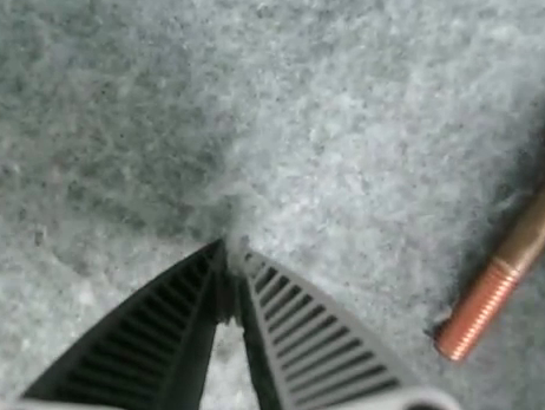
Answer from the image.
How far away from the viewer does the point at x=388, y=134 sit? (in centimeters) 13.7 cm
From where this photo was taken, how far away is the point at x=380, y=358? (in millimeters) 92 mm
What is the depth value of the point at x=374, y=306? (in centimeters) 14.6 cm
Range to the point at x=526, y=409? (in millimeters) 153 mm
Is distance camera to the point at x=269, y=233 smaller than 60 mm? no
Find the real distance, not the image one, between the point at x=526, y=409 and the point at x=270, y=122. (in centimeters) 10.6 cm
